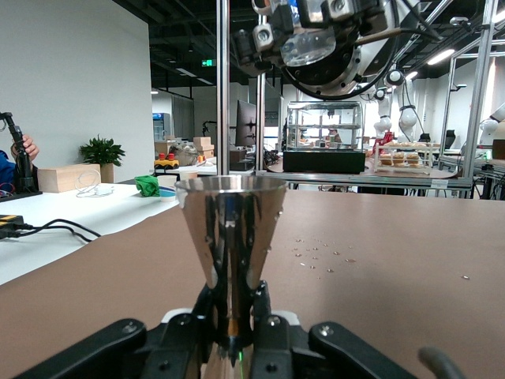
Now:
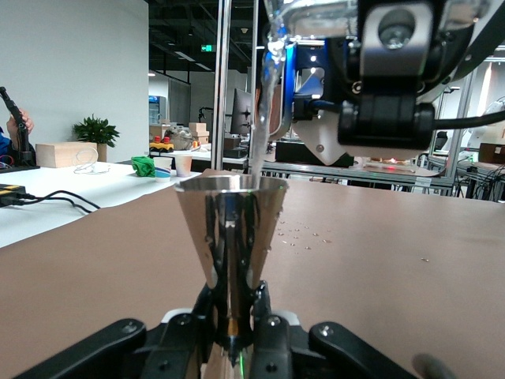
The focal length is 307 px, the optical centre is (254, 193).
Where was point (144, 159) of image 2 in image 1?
[147, 178]
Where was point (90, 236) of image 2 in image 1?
[88, 270]
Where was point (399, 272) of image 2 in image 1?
[440, 296]
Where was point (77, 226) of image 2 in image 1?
[76, 257]
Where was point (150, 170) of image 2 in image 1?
[154, 190]
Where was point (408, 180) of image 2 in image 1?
[422, 183]
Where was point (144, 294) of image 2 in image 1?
hidden
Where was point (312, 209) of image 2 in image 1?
[328, 223]
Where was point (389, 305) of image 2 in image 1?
[438, 343]
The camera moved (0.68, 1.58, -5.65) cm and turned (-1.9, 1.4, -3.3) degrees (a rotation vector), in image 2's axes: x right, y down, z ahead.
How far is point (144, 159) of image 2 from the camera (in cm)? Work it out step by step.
In image 1: (147, 178)
Lens distortion: small
With the camera's turn undone = (147, 178) rotated by (1.9, -1.4, 3.3) degrees = (140, 161)
Disparity in x = 140 - 144 = -4 px, too small to triangulate
Depth ≈ 119.7 cm
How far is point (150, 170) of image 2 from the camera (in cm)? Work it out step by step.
In image 1: (154, 190)
Lens distortion: small
With the camera's turn undone = (154, 190) rotated by (1.9, -1.4, 3.3) degrees = (146, 174)
Disparity in x = 146 - 150 = -4 px, too small to triangulate
Depth ≈ 117.4 cm
